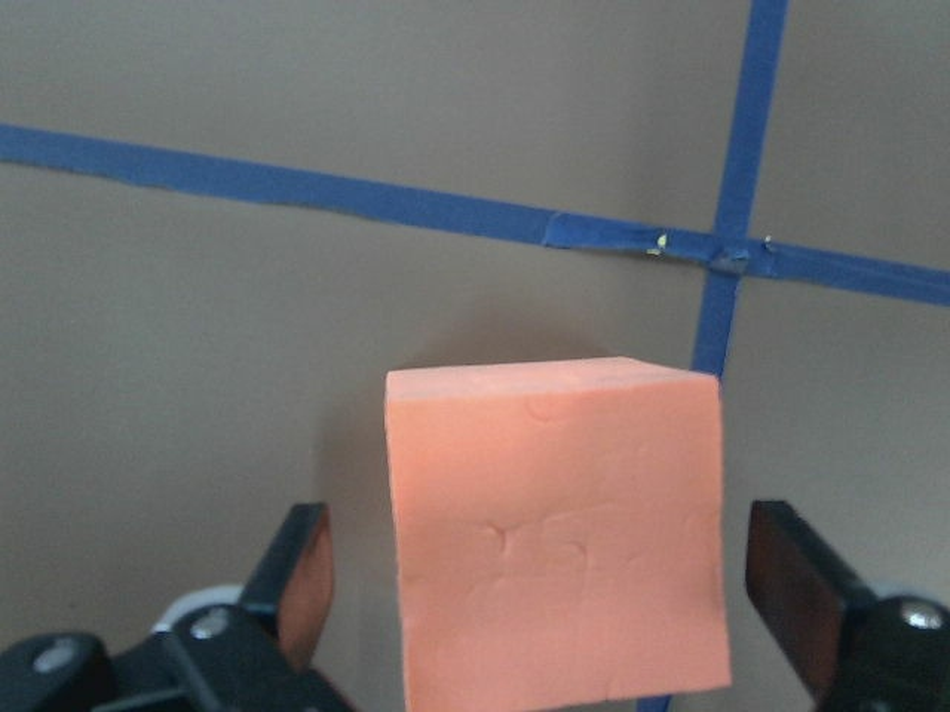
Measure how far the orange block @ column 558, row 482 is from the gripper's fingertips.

1.6 inches

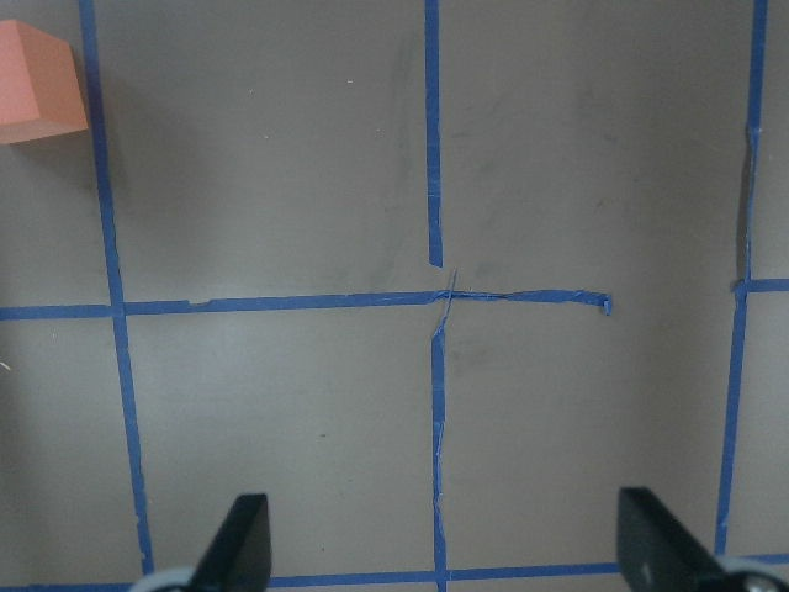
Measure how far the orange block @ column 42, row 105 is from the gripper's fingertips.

13.9 inches

